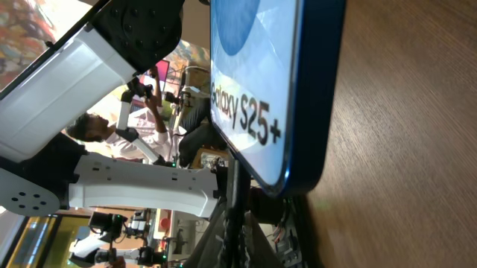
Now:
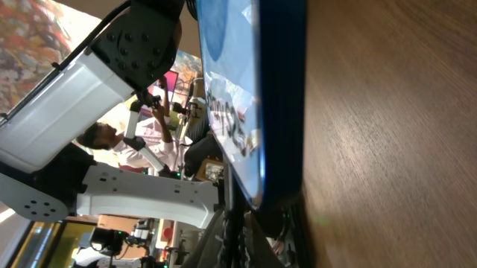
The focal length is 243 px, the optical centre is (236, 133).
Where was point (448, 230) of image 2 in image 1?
[457, 209]
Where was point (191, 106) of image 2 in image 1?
[183, 95]
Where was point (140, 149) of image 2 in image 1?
[133, 140]
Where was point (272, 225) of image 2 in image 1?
[272, 212]
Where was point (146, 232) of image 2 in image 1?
[143, 223]
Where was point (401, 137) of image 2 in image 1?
[406, 116]
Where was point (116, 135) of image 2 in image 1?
[108, 126]
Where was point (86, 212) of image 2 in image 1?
[79, 204]
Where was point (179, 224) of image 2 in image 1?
[177, 214]
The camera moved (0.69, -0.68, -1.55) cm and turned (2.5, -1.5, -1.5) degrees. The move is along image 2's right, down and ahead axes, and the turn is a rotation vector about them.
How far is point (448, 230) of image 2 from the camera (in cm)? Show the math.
Match in image 1: (457, 209)
Lens distortion: small
Corrected for the turn = (457, 209) rotated by (-2.5, 1.5, 1.5) degrees = (470, 229)
Shift in x = 470 - 448 = 22 px
Pixels from centre = 470 - 236 = 234 px
Depth = (focal length · move right - pixels from centre · move ahead) / shift = (243 · 0.69 - 234 · (-1.55)) / 22 = (167.67 - (-362.7)) / 22 = 530.37 / 22 = 24.1 cm
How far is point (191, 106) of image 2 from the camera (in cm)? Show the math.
Match in image 1: (183, 95)
Lens distortion: small
Corrected for the turn = (183, 95) rotated by (-2.5, 1.5, 1.5) degrees = (191, 105)
Shift in y = 105 - 106 = -1 px, too small to triangulate
Depth by eye ≈ 218.5 cm
